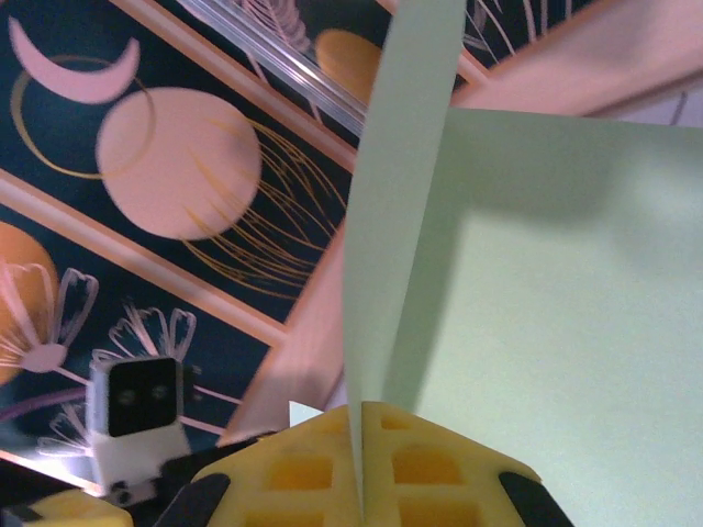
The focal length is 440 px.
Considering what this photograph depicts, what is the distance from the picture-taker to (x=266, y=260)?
764 millimetres

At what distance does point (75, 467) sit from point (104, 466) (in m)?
0.537

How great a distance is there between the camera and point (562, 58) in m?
0.494

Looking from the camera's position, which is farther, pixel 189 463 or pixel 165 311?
pixel 165 311

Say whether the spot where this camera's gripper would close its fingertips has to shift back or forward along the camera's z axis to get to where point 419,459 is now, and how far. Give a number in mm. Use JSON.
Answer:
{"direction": "back", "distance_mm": 22}

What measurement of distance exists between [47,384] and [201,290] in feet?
0.851

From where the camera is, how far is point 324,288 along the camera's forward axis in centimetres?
80.0

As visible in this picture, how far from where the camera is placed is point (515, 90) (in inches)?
22.51

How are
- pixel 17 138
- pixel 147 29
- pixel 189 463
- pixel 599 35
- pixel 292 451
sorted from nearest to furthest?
pixel 292 451, pixel 189 463, pixel 599 35, pixel 17 138, pixel 147 29

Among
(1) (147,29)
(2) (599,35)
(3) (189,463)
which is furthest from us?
(1) (147,29)

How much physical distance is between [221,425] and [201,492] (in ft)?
2.417

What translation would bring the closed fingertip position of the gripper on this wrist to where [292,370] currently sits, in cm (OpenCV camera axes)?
(-10.6, 14.8, 68.1)

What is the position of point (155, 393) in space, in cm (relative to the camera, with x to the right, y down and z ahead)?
(-11.5, 7.4, 25.4)

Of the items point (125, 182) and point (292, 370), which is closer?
point (125, 182)

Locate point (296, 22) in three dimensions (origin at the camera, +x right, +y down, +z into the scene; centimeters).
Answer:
(-8.7, -38.7, 67.7)

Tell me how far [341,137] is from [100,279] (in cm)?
47.9

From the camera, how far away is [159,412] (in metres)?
0.254

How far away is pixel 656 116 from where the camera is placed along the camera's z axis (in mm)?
431

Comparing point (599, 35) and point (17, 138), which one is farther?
point (17, 138)

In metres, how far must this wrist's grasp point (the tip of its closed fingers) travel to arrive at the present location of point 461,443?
0.027

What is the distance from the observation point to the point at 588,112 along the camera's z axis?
1.759 feet

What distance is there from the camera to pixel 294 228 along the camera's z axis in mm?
783

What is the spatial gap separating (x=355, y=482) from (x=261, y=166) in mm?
751

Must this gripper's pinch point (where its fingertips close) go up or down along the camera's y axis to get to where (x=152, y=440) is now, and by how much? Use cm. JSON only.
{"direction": "down", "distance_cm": 6.6}

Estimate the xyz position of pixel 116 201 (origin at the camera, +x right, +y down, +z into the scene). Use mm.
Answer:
(-372, -106, 684)

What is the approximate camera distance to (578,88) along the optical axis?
0.515 metres

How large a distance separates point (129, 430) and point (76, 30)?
2.285 ft
